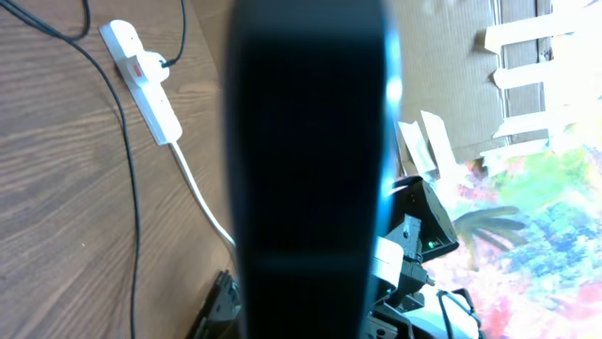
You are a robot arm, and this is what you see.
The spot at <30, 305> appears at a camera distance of 29.7 cm.
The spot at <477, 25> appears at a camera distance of 77.3 cm.
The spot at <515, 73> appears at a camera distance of 80.8 cm.
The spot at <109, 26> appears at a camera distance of 46.8 cm.
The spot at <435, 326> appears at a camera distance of 37.5 cm.
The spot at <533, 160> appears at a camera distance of 89.7 cm.
